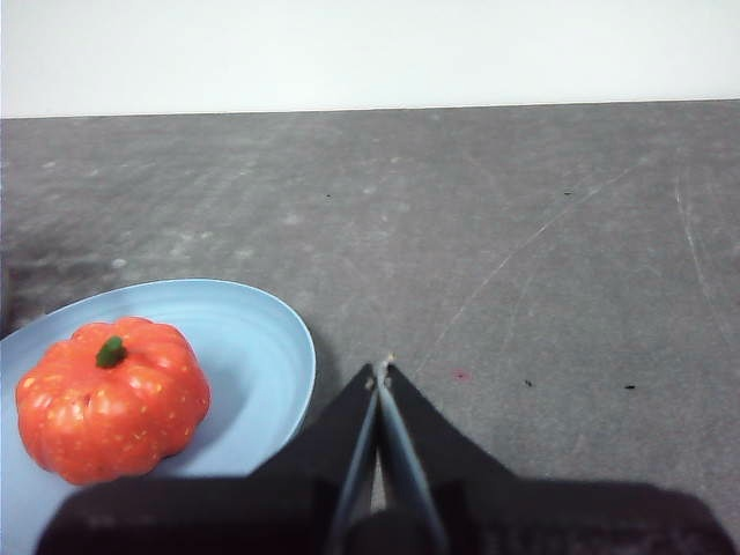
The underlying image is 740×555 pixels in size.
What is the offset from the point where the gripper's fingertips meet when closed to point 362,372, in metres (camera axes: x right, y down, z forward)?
(-0.004, -0.004, -0.015)

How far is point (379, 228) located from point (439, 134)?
0.788ft

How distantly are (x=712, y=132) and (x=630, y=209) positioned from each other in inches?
9.25

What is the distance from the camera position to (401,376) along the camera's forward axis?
0.119 metres

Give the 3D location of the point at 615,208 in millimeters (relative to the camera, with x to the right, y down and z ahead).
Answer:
(202, -57, 447)

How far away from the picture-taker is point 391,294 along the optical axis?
14.41 inches

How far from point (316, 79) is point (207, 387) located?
1.904 ft

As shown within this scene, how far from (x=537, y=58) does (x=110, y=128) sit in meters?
0.594

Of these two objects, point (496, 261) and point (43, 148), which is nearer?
point (496, 261)

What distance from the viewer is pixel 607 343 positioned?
0.310 m

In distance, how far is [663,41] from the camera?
65.4 centimetres

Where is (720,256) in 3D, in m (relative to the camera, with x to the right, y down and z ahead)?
(0.246, -0.014, 0.377)

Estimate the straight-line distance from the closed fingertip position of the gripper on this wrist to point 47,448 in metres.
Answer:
0.168

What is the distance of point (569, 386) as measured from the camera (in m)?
0.285

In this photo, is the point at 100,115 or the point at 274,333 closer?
the point at 274,333

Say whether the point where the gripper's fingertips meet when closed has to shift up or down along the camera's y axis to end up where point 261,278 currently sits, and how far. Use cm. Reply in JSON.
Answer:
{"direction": "up", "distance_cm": 2.4}

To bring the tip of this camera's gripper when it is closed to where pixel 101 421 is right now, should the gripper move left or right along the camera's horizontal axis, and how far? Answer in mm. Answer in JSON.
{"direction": "left", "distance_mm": 115}

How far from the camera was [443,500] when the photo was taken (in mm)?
67

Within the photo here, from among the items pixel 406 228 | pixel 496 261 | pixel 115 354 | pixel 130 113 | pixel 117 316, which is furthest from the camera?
pixel 130 113

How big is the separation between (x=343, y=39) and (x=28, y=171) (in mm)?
424

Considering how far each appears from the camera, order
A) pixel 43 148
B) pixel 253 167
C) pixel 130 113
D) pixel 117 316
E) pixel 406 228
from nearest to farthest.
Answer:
pixel 117 316 → pixel 406 228 → pixel 253 167 → pixel 43 148 → pixel 130 113

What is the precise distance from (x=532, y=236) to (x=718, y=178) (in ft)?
0.679

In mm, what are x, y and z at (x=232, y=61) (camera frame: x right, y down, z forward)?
(-206, -303, 740)

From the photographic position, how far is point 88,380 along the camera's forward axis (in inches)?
8.98

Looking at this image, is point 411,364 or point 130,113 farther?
point 130,113

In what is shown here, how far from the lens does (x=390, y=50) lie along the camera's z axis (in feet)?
2.310

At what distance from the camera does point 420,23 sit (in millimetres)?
680
